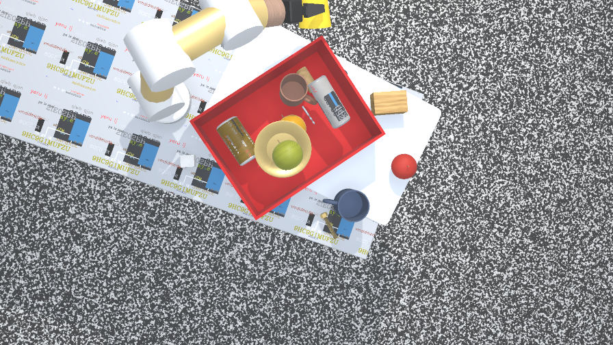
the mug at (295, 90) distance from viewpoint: 1.2 meters
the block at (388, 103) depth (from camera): 1.2 meters
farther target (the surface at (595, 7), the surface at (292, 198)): The surface at (595, 7)
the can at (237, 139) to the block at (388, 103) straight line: 0.4 meters
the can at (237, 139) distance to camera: 1.2 meters
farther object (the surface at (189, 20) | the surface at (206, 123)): The surface at (206, 123)
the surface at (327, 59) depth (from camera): 1.2 meters
